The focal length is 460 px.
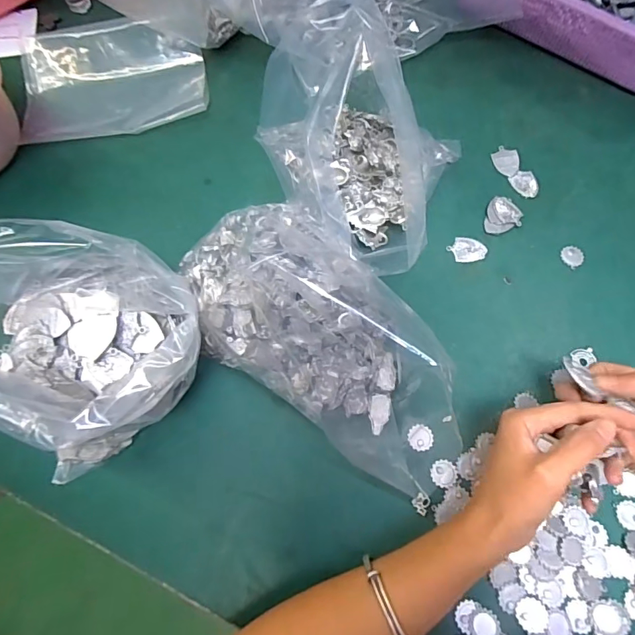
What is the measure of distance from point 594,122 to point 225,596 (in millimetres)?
578

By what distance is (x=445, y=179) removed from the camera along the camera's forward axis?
46.6 centimetres

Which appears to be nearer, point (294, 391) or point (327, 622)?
point (327, 622)

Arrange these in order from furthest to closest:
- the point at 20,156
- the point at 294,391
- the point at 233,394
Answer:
the point at 20,156 → the point at 233,394 → the point at 294,391

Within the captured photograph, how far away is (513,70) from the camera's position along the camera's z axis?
0.505 m

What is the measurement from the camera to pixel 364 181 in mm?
425

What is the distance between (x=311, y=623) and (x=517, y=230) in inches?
14.57

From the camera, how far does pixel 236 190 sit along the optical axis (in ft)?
1.537

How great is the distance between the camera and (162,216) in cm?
44.8

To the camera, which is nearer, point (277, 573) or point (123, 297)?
point (123, 297)

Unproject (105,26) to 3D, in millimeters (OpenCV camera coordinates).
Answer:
(-238, -327, 497)

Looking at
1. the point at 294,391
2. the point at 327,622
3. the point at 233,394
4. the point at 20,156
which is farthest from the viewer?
the point at 20,156

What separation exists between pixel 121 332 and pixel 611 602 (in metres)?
0.400

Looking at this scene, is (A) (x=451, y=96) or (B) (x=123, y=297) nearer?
(B) (x=123, y=297)

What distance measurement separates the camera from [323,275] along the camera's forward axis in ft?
1.142

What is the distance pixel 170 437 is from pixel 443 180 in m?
0.359

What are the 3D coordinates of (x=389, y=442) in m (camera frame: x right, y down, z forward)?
(0.055, 0.095, 0.354)

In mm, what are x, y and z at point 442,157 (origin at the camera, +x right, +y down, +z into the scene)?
(126, -162, 450)

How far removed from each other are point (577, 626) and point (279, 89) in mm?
549

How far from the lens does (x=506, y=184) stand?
0.459m

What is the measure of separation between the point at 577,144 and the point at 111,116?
1.652 ft

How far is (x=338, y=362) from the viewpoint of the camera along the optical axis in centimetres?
35.1

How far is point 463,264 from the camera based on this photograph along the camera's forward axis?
434mm
